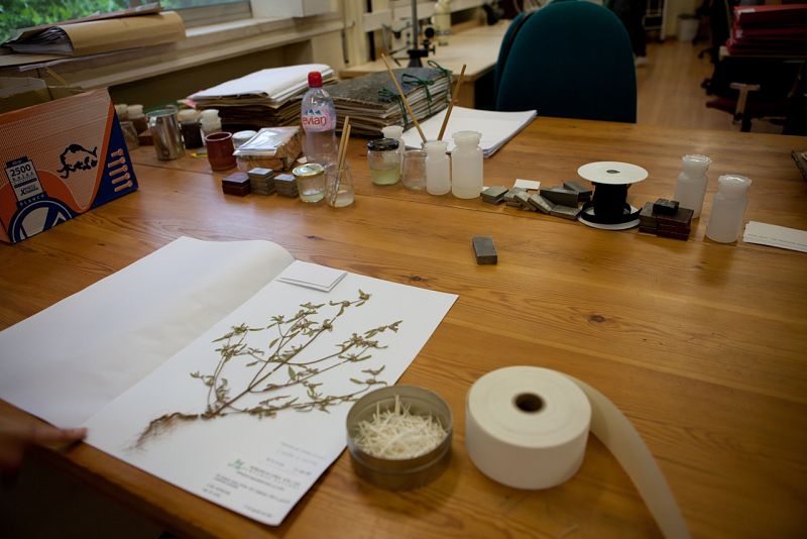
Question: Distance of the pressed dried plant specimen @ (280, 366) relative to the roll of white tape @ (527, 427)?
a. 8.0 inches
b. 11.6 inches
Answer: b

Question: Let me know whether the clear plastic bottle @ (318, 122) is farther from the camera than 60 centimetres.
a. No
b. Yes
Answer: b

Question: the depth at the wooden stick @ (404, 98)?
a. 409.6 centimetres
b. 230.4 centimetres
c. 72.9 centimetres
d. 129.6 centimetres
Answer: d

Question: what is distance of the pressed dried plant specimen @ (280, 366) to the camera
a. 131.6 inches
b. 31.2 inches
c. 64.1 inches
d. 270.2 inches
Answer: b

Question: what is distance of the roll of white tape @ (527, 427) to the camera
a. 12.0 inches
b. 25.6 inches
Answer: b

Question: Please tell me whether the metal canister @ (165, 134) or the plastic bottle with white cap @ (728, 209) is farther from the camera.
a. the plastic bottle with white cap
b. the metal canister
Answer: b

